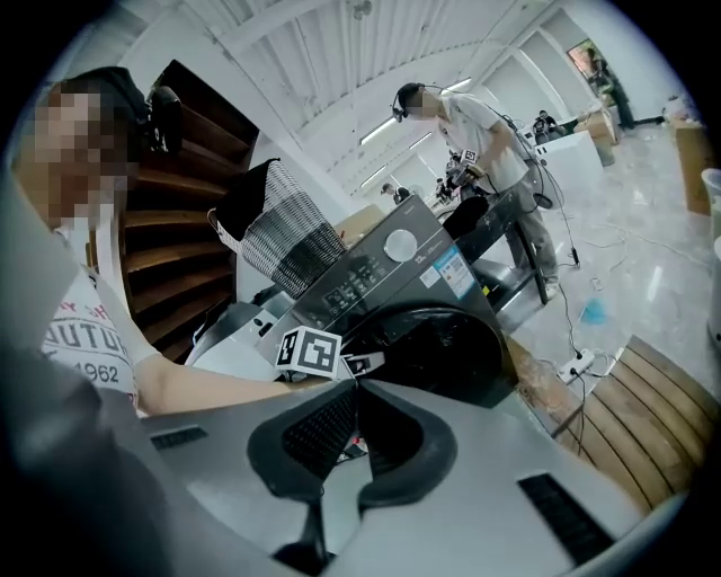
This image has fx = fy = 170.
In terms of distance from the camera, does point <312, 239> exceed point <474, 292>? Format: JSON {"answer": true}
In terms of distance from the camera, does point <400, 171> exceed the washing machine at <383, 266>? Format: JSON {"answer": true}
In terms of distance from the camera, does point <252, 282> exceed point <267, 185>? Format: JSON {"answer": true}
